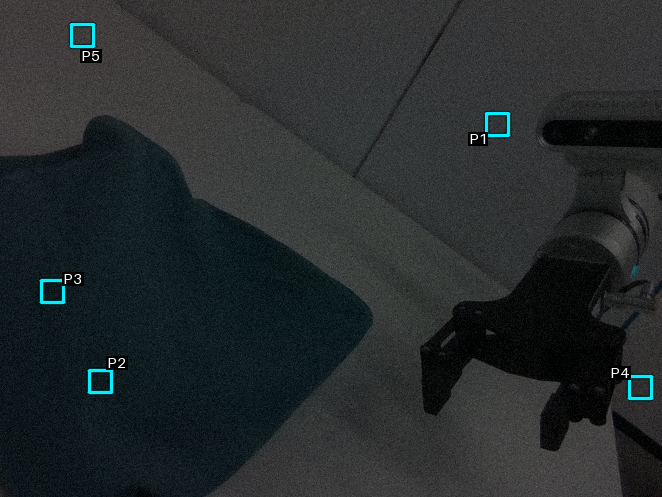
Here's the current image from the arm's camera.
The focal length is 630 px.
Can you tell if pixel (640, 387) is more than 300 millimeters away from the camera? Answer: yes
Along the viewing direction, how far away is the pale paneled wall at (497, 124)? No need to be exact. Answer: It's roughly 748 millimeters from the lens.
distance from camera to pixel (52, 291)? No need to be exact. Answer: Maybe 323 millimeters.
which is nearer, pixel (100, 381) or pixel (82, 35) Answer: Pixel (100, 381), by the look of it.
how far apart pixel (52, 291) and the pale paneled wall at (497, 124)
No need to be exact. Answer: roughly 571 millimeters
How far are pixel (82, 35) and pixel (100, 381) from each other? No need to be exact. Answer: approx 535 millimeters
